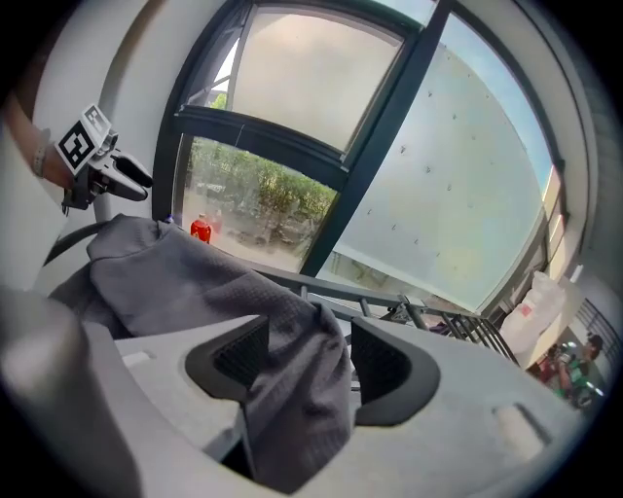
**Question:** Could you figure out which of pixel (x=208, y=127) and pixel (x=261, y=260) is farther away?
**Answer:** pixel (x=261, y=260)

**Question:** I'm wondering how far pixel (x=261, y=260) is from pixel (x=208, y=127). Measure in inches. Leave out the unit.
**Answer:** 28

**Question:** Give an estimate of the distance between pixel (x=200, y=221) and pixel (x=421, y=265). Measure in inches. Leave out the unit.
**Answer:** 49

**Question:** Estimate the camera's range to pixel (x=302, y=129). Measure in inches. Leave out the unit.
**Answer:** 20

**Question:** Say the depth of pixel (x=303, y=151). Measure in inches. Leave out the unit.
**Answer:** 18

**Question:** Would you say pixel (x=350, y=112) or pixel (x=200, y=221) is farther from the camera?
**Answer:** pixel (x=200, y=221)

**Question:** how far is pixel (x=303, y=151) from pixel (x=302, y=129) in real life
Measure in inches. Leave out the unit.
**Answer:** 5

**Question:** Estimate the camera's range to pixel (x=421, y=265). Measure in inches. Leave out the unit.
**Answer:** 28

